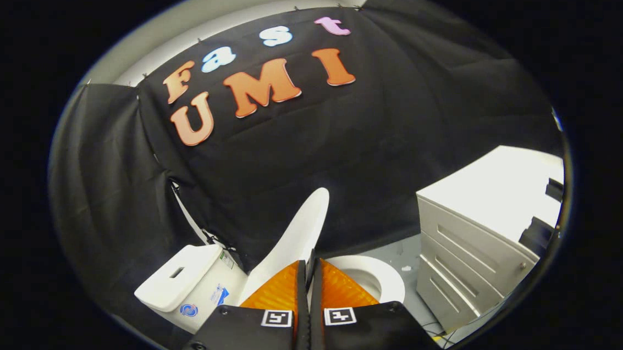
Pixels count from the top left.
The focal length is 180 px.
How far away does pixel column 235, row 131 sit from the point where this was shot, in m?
Somewhere near 0.914 m.

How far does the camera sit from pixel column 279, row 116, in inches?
Maybe 35.3 in.

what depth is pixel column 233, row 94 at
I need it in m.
Around 0.853 m.

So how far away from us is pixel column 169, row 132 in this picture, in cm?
I'd estimate 89.5 cm.

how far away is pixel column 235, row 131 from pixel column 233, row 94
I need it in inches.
Estimated: 10.5 in.

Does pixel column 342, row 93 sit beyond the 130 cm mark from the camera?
No

